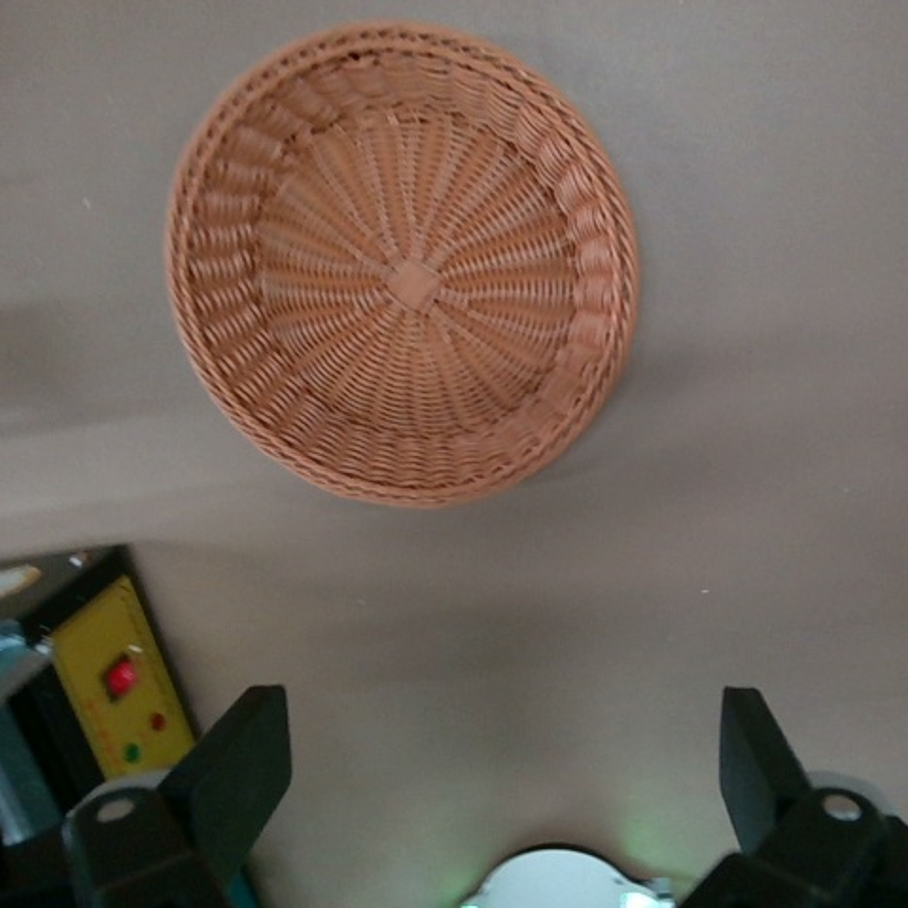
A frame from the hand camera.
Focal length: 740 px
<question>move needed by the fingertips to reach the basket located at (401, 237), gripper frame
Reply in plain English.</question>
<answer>It's 95 mm to the left, 147 mm up and 357 mm forward.</answer>
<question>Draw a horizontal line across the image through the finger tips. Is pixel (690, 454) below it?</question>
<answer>No.</answer>
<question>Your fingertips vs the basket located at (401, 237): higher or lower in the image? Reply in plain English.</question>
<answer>In the image, the fingertips appear lower than the basket located at (401, 237).</answer>
